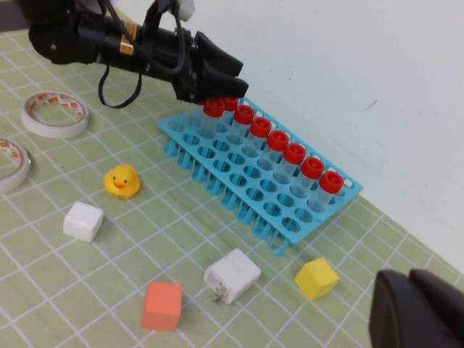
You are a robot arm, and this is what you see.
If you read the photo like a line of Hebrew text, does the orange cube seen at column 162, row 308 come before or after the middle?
after

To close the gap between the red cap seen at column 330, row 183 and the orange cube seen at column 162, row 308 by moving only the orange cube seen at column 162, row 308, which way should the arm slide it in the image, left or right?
right

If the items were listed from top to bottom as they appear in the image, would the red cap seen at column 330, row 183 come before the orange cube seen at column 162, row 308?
yes

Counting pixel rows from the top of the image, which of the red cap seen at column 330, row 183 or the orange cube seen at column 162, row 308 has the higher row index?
the orange cube

